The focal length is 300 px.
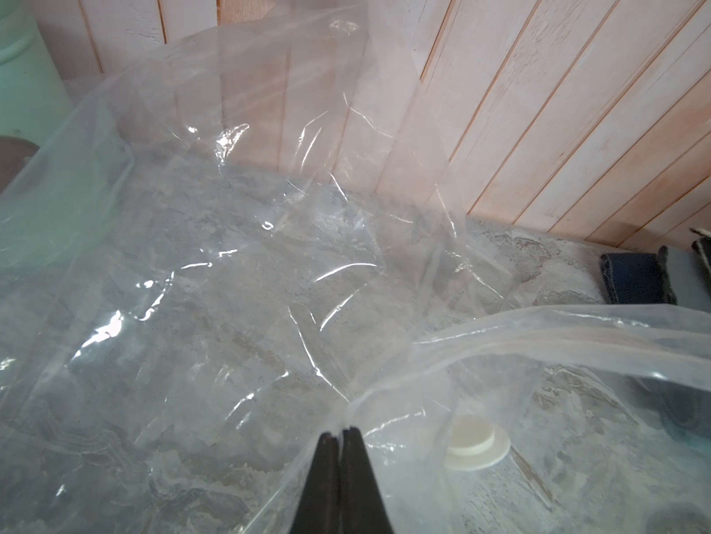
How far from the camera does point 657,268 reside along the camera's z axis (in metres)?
0.362

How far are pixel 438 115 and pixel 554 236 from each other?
23.8cm

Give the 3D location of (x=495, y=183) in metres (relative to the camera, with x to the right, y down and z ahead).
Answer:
(0.182, -0.103, 0.403)

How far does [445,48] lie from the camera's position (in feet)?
0.966

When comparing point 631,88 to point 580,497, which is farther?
point 631,88

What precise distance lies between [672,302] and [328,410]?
0.375 meters

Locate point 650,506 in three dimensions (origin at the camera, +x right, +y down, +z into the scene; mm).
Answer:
(241, 183, 254)

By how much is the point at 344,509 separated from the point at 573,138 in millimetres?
437

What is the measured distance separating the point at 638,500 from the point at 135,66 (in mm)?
584

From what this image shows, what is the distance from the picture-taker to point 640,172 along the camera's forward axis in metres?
0.400

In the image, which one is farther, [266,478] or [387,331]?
[387,331]

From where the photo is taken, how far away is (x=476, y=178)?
0.398 meters

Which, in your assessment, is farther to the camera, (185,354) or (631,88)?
(631,88)

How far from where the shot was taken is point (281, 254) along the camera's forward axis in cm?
29.1

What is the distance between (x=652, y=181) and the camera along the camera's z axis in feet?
1.347

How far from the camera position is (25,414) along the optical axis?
174mm

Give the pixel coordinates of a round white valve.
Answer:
[477,444]

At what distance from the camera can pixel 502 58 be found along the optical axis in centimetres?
30.3
